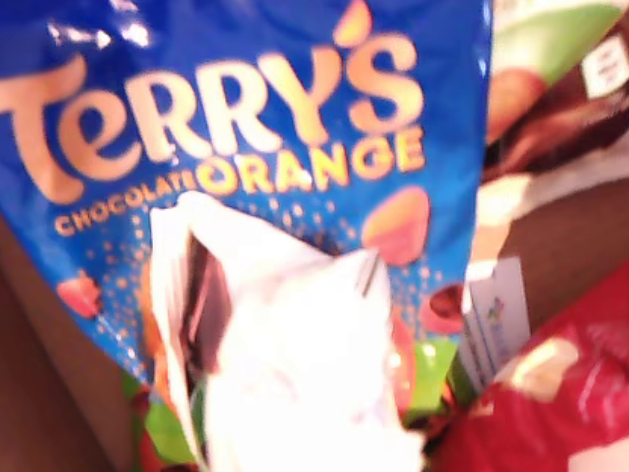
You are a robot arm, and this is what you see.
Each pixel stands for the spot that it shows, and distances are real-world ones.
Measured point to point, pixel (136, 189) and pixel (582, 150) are 11 centimeters apart.
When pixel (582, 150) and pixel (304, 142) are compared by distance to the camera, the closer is pixel (304, 142).
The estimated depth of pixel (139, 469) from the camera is 18 centimeters.
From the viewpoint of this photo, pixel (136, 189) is 14 centimeters away.
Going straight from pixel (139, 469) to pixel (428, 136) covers 12 centimeters.
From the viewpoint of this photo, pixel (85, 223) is 13 centimeters away.
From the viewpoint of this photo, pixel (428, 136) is 14 centimeters away.
